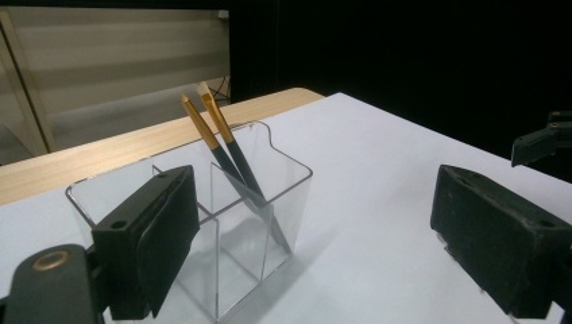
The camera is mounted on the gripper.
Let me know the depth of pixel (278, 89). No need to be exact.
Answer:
The camera is 160 cm from pixel (278, 89).
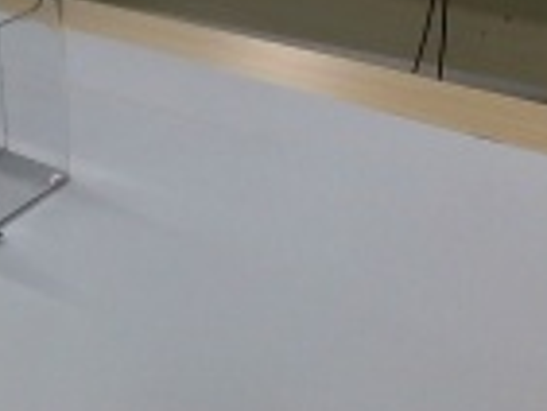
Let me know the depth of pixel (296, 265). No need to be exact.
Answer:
The camera is 33 cm from pixel (296, 265).
